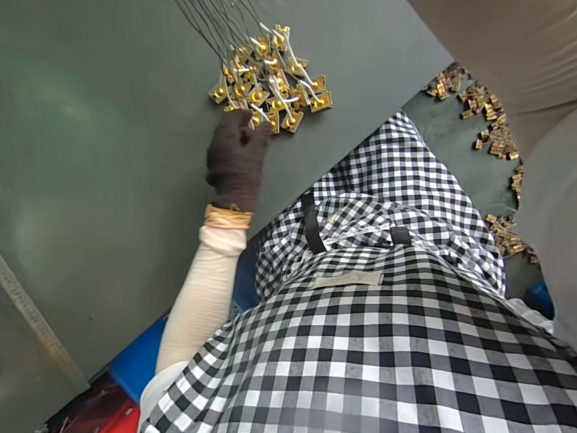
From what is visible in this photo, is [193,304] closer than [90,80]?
Yes

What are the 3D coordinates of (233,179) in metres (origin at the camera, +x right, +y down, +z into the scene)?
(-0.074, -0.050, 0.379)

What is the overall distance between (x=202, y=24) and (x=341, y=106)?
26.9 cm

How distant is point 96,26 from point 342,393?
76.9cm

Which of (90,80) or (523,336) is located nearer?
(523,336)

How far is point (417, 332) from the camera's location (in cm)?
18.2

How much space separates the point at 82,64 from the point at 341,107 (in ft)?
1.747

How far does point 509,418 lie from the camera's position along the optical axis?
5.39 inches

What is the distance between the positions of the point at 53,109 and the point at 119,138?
0.120m

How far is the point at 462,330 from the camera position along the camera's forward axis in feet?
0.591

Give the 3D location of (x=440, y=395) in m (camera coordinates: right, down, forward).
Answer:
(0.082, 0.096, 0.151)

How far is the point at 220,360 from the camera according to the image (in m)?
0.263

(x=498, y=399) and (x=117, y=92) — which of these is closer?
(x=498, y=399)

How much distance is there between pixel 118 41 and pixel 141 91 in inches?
3.98

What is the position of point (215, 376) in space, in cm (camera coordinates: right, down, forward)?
(-6.5, 14.1, 24.7)

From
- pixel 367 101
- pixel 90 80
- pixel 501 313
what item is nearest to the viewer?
pixel 501 313

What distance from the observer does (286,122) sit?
47.4 centimetres

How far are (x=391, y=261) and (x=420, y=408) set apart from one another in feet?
0.485

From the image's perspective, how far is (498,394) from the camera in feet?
0.477

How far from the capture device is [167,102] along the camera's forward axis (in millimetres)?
684

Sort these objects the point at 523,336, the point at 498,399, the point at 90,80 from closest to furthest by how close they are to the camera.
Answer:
the point at 498,399 < the point at 523,336 < the point at 90,80

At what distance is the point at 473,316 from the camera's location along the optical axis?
192mm

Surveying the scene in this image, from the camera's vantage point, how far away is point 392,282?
9.30 inches
